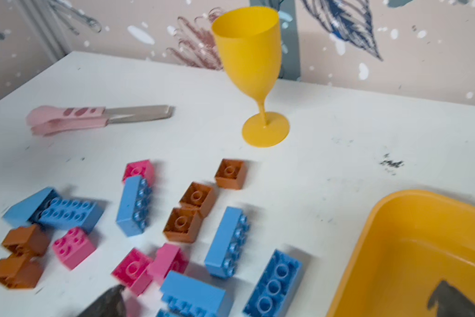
Prompt: One statement says the pink lego seen at (72, 247) is right of the image centre; another says it is left. Which should be accepted, the first or the second?
Response: the second

Prompt: Is there more horizontal room between the pink square studded plastic brick seen at (140, 168) and the right edge of the photo than between it and the left edge?
Response: yes

Prompt: To measure how far the pink lego seen at (72, 247) is from the gripper, holding the tape's zero end at the gripper, which way would the tape run as seen from the camera, left or right?
Response: left

Prompt: To drag a selection box from the center of the pink square studded plastic brick seen at (140, 168) to the center of the pink lego seen at (72, 247) in top-origin pixel coordinates, would the y displacement be positive or negative?
Response: positive

Prompt: Suppose the pink square studded plastic brick seen at (140, 168) was the goal and the gripper had been traveling to the right as the camera sees it. Has it stopped short or overshot?
Response: overshot

